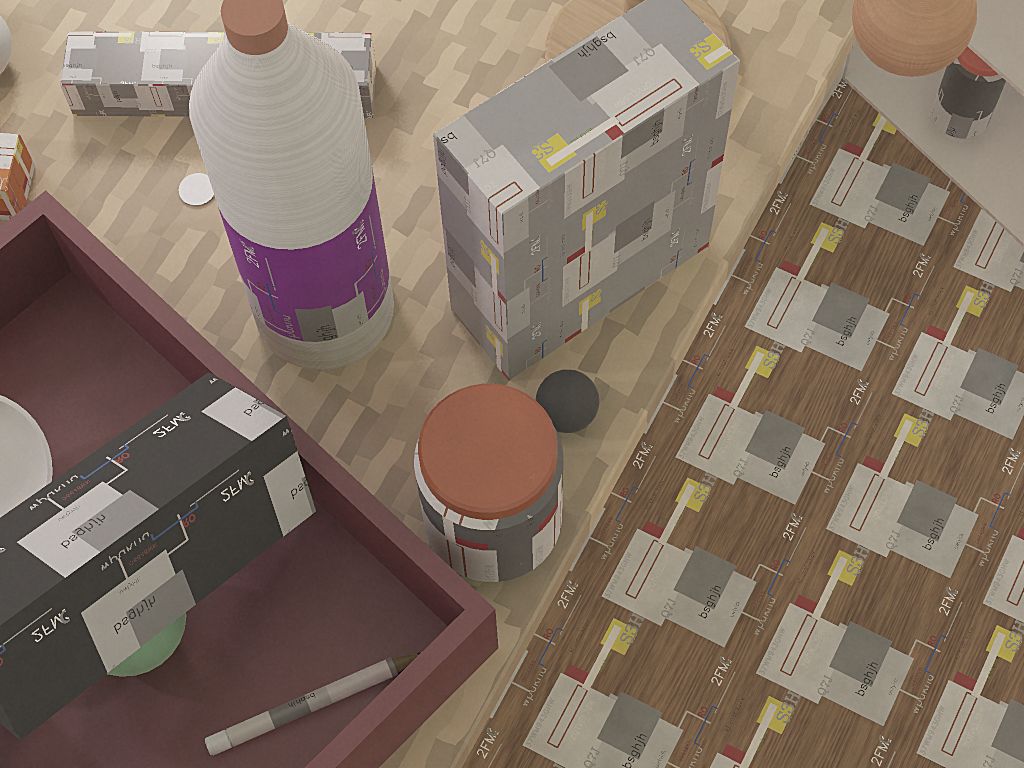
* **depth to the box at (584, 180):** 96.3 cm
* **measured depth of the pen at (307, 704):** 102.4 cm
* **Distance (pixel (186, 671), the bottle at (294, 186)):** 30.1 cm
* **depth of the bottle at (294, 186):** 92.6 cm
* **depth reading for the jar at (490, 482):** 96.9 cm
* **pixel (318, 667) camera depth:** 104.3 cm
